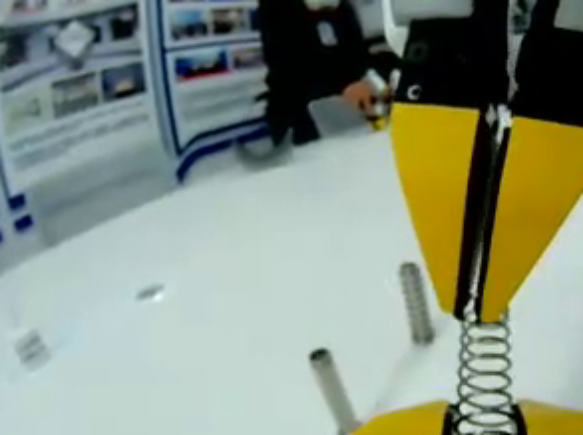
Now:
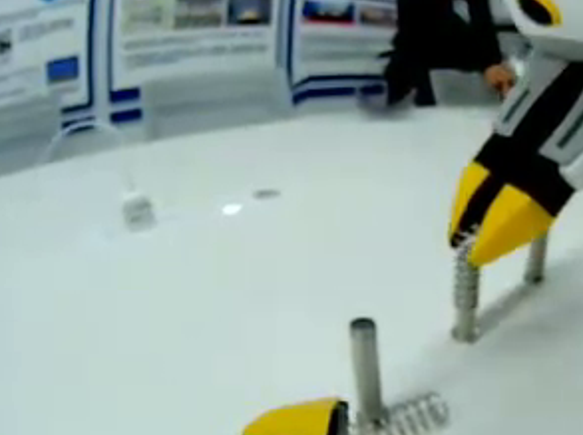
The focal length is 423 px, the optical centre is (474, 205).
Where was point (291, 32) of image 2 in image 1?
[168, 95]
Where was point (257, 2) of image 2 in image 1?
[130, 71]
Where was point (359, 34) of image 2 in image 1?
[235, 81]
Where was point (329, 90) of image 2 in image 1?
[215, 146]
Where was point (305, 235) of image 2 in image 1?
[184, 338]
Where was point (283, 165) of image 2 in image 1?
[165, 251]
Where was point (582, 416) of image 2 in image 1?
out of view
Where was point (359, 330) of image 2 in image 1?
out of view
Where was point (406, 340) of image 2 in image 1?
out of view
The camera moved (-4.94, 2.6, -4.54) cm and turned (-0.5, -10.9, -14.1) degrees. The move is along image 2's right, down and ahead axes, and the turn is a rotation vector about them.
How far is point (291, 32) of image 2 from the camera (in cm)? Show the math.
In image 1: (168, 95)
Lens distortion: too large to triangulate
Estimated depth ~ 201.5 cm
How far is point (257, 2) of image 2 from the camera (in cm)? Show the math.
In image 1: (130, 71)
Lens distortion: too large to triangulate
Estimated depth ~ 180.5 cm
